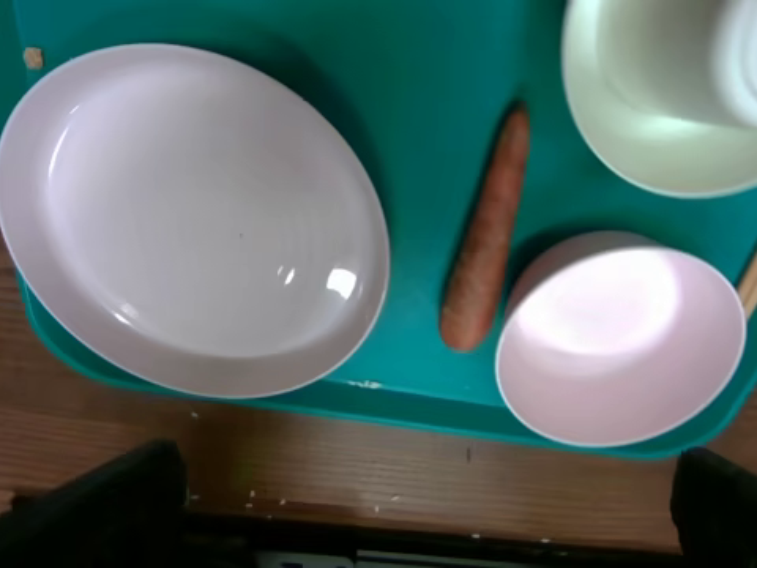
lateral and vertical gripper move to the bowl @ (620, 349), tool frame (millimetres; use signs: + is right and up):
(112, -94)
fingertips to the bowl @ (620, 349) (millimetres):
234
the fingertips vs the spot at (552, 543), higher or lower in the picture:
higher
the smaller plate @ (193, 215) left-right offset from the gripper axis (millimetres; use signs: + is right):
-119
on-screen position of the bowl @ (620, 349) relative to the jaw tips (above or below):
above
